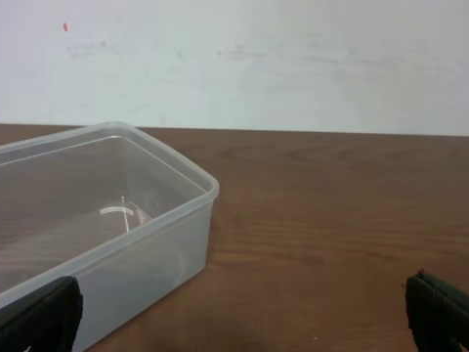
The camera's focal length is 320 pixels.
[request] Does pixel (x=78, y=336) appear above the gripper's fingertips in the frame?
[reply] No.
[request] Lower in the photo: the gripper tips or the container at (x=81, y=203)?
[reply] The gripper tips are lower in the photo.
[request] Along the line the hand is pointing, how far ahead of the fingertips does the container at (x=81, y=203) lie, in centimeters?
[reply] Looks like 24.1 cm.
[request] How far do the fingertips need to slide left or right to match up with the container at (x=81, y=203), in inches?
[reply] About 7.8 in left, I think.
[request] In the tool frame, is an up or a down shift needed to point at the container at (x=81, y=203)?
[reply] Move down.
